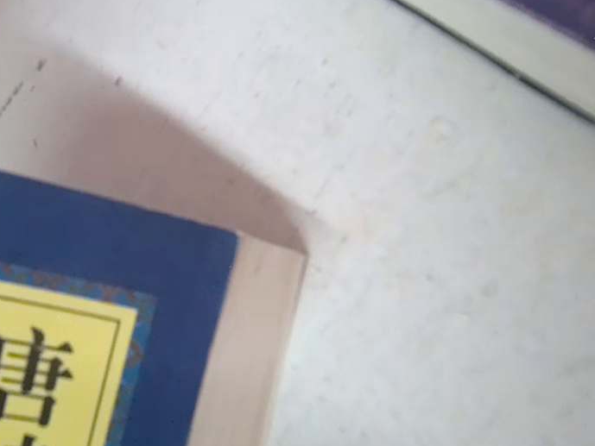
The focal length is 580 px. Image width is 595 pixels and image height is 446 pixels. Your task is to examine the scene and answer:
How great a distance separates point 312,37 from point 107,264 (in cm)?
6.0

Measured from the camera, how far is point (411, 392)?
3.89 inches

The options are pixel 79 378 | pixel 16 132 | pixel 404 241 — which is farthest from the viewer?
pixel 16 132

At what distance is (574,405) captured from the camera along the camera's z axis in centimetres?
9.5

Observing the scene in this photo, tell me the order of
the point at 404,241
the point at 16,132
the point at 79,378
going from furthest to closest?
the point at 16,132
the point at 404,241
the point at 79,378

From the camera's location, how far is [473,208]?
0.105 meters

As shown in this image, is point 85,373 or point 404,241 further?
point 404,241

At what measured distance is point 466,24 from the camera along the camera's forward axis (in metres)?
0.108

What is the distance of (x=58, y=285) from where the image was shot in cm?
8.0

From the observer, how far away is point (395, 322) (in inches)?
4.02

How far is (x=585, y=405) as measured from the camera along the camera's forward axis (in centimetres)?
9.4

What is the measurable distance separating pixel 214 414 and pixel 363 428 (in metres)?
0.023

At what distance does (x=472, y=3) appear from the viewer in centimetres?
10.3

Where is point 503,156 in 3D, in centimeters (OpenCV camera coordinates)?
(2.9, -0.9, 10.6)

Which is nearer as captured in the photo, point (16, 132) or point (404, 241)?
point (404, 241)

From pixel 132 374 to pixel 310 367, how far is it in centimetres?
3.1

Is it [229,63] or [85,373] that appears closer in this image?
[85,373]

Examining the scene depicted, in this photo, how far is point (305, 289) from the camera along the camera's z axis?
0.107m

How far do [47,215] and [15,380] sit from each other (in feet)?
0.078

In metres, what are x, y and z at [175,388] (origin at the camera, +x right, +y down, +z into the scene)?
(-0.020, 0.025, 0.091)

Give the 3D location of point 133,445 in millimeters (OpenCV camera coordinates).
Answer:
(-26, 33, 87)

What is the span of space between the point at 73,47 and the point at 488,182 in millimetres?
94
